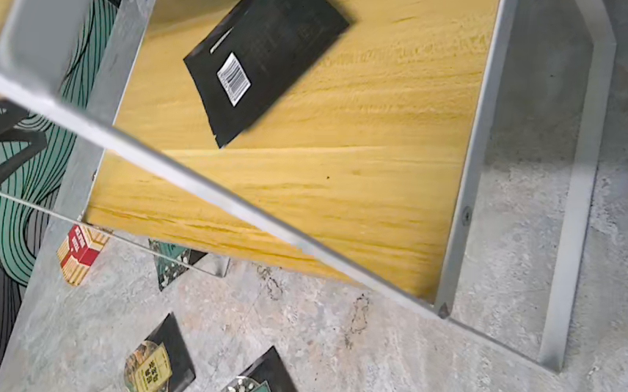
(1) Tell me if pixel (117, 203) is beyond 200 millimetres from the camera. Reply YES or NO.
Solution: YES
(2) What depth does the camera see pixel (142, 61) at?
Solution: 373 millimetres
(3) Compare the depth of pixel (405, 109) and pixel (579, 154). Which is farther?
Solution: pixel (579, 154)
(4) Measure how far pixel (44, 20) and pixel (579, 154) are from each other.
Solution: 344 millimetres
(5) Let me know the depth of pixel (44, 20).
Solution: 77 millimetres
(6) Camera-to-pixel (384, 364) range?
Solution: 370 millimetres
